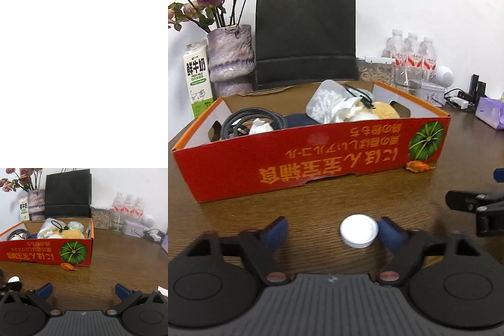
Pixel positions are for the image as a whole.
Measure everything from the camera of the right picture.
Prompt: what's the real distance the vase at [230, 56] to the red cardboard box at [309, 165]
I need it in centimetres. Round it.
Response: 40 centimetres

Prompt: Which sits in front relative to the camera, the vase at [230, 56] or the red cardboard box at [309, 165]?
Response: The red cardboard box

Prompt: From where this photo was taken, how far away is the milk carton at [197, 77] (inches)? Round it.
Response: 15 inches

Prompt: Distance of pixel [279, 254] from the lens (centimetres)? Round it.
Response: 14 centimetres

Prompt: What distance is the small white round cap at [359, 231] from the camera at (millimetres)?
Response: 150 millimetres

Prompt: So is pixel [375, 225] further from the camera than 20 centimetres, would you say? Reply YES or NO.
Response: NO

